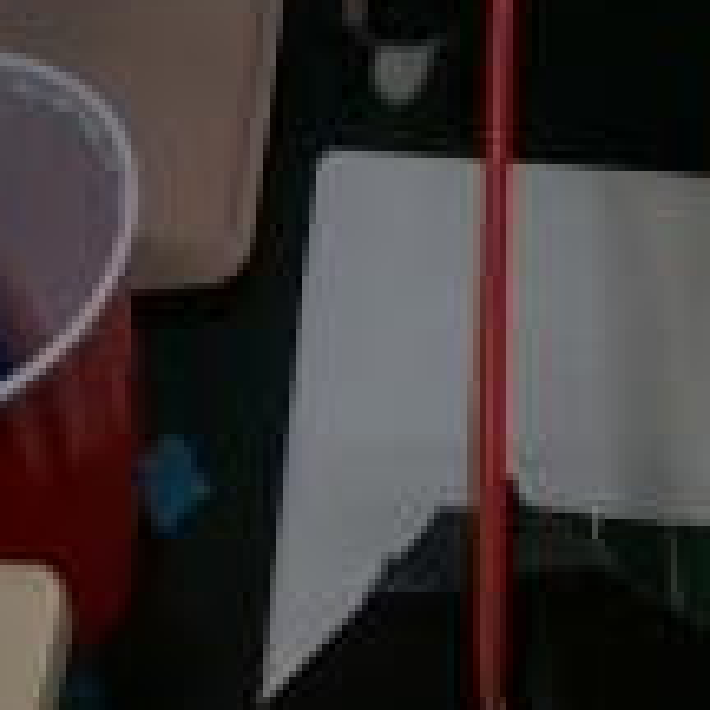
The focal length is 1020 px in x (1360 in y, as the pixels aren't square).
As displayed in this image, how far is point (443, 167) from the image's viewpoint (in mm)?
379

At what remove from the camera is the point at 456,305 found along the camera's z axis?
1.118 feet

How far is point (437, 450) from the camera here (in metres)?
0.310

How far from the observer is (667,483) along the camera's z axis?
0.308 metres
